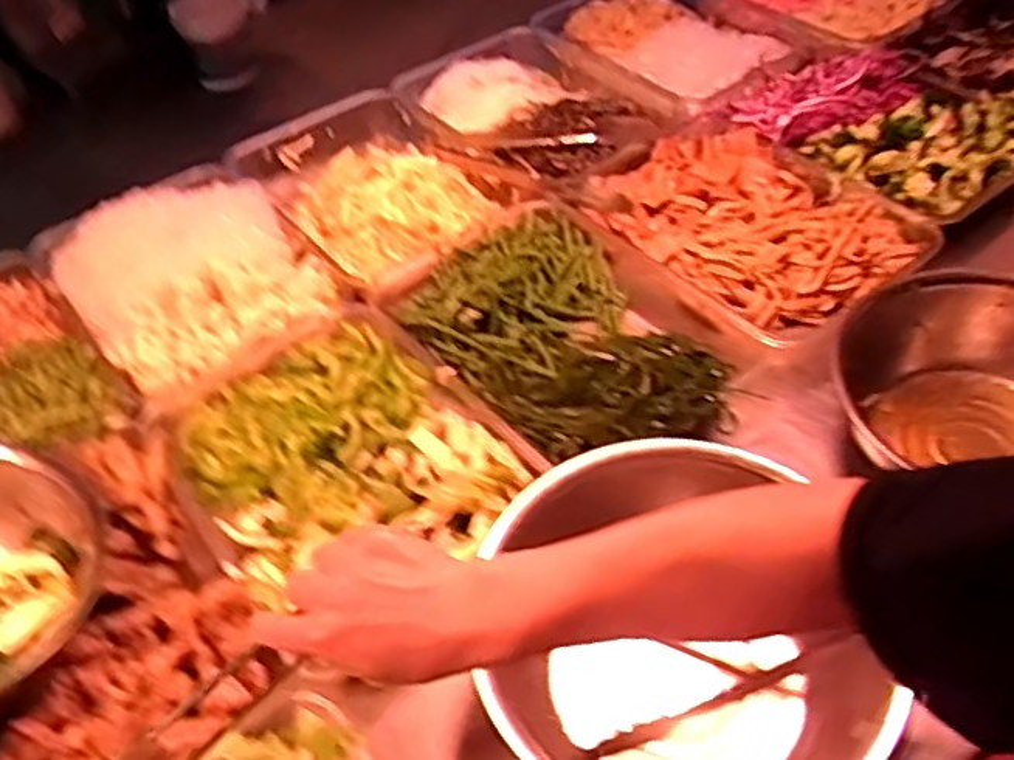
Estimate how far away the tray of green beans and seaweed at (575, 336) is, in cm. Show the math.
Endpoints: (484, 233), (702, 439)
Real size: about 30.5 cm
Size in the image = sqrt((702 - 484)^2 + (439 - 233)^2) = 300 px
Focal length: about 880 px
Depth = focal length * real size / size in the image = 880 * 30.5 / 300 = 89.5 cm
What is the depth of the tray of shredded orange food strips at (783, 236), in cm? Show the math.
Endpoints: (582, 208), (941, 236)
Real size: about 41.0 cm
Size in the image = sqrt((941 - 582)^2 + (236 - 208)^2) = 360 px
Depth = focal length * real size / size in the image = 880 * 41.0 / 360 = 100.2 cm
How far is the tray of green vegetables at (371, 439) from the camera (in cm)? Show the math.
Endpoints: (196, 535), (485, 403)
Real size: about 28.9 cm
Size in the image = sqrt((485 - 196)^2 + (535 - 403)^2) = 318 px
Depth = focal length * real size / size in the image = 880 * 28.9 / 318 = 80.0 cm
